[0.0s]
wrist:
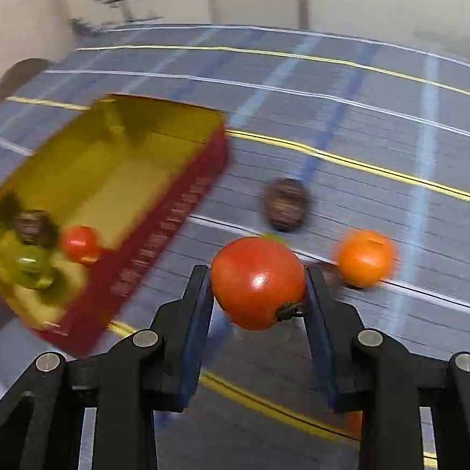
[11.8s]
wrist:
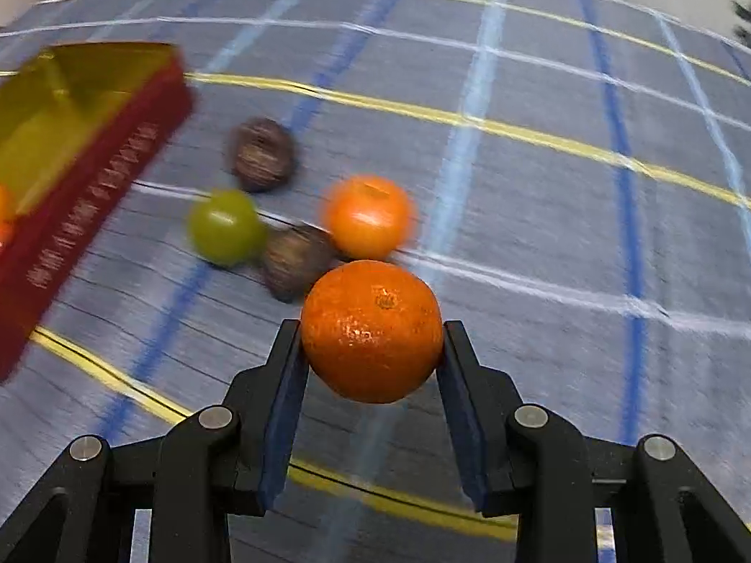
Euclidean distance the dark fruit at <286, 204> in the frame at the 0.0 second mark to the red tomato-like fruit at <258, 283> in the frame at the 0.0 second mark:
15 centimetres
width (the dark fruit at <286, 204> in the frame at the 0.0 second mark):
3 centimetres
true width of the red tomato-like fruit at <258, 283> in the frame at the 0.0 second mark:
3 centimetres
